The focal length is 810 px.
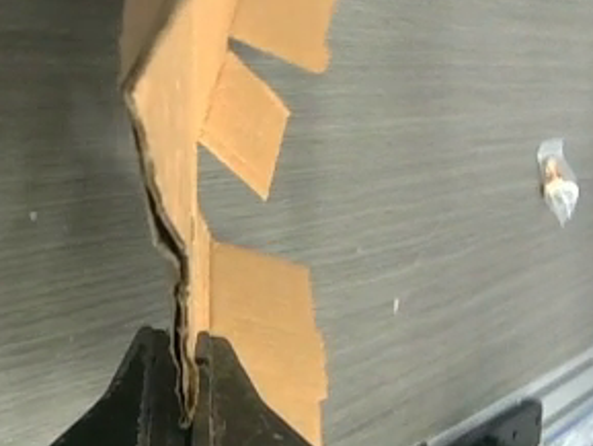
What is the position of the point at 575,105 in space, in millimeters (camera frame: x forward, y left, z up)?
(648, -212, 89)

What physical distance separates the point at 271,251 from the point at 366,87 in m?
0.11

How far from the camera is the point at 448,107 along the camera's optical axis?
0.49m

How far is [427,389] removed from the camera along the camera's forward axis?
1.685ft

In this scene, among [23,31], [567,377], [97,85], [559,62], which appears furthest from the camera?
[567,377]

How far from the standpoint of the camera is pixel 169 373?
0.383 ft

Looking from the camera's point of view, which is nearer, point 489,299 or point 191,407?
point 191,407

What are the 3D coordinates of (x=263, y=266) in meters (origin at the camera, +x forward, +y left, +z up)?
(0.361, 0.015, -0.019)

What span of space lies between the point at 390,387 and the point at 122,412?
0.39m

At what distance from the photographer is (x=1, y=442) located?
27.3 cm

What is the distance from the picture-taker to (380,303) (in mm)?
459

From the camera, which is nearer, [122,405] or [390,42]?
[122,405]

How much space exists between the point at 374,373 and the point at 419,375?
0.170 feet

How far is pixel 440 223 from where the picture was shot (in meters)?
0.50

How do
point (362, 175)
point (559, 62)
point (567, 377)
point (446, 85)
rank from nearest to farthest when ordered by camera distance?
point (362, 175) < point (446, 85) < point (559, 62) < point (567, 377)

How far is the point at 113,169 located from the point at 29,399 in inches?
3.57

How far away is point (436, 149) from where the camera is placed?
489mm

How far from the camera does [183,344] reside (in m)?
0.13

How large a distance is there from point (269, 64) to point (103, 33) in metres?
0.09

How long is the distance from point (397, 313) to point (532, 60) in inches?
8.67

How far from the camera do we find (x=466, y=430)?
563 mm

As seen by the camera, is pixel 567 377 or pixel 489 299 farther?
pixel 567 377

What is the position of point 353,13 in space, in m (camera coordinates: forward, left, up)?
(0.411, -0.027, 0.104)
